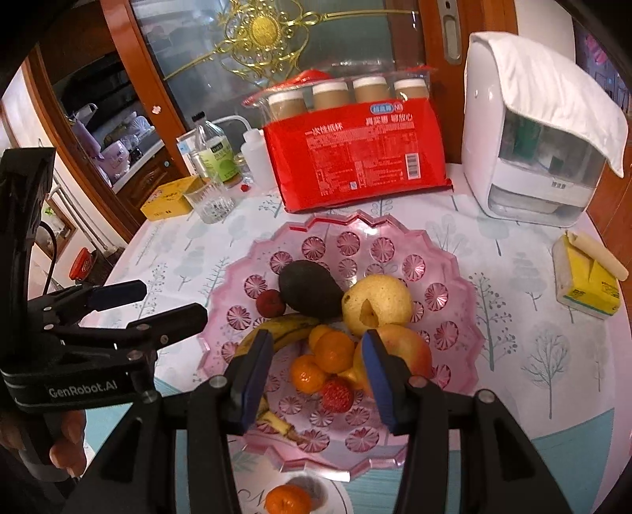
### Moving from the red-yellow apple to the small red fruit at [271, 302], does the horizontal pixel coordinate increase?
No

### If this photo were printed on clear film and viewed from the back, would the yellow pear be on the right or left of the small red fruit at [271, 302]?
Left

### Starting from the middle of the photo, should the arm slide right or left to avoid the red-yellow apple?
Left

### Suppose the picture is rotated 270 degrees clockwise. Is the yellow box at [170, 201] then in the bottom or top half?
Bottom

